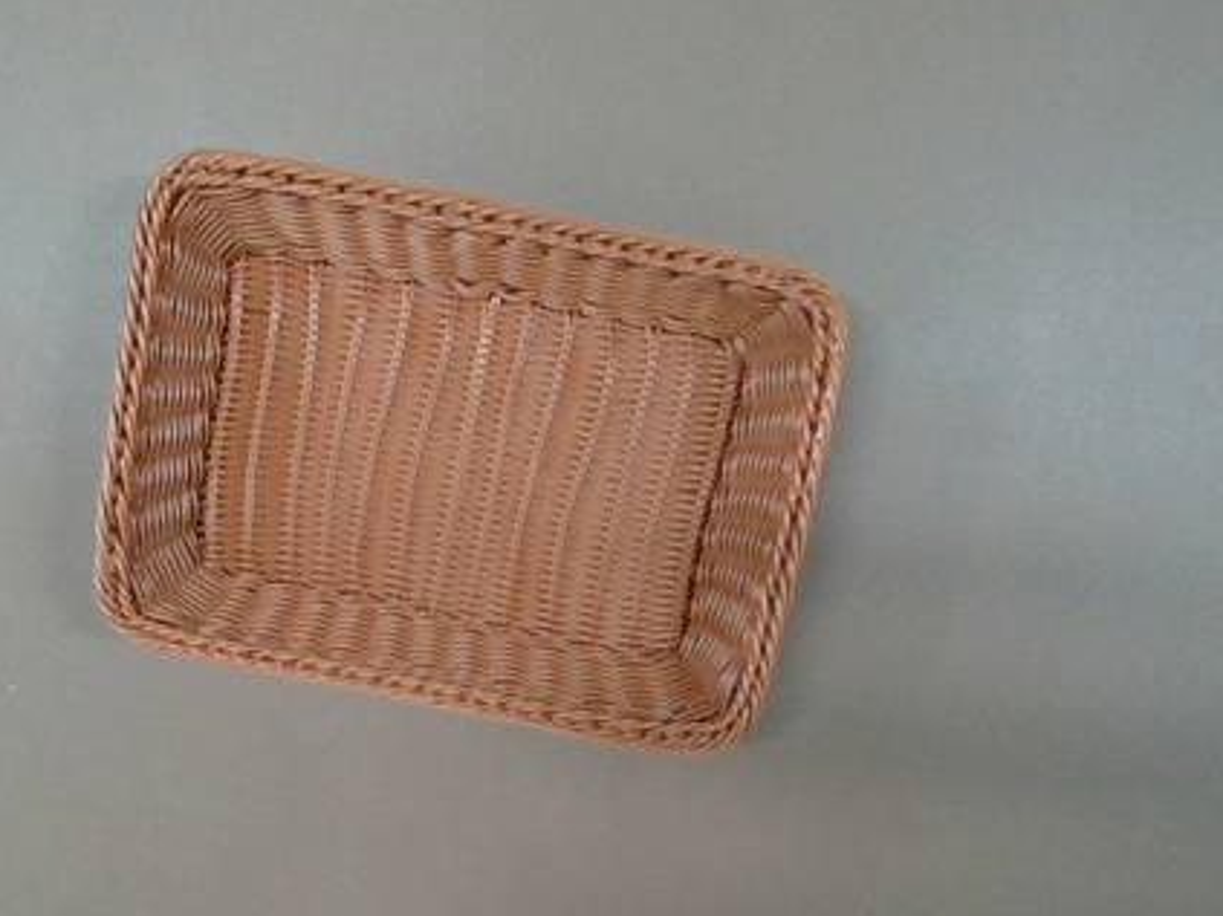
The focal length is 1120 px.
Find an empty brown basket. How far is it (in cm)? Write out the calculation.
Pixel: (472, 212)
Edge pixels: (115, 382), (809, 523)
Size in the image = sqrt((809 - 115)**2 + (523 - 382)**2) = 708 px
True size ~ 34.5 cm
Depth = focal length * true size / size in the image = 1120 * 34.5 / 708 = 54.6 cm
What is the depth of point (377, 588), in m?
0.62
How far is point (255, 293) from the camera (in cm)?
59.3
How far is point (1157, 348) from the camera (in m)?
0.59
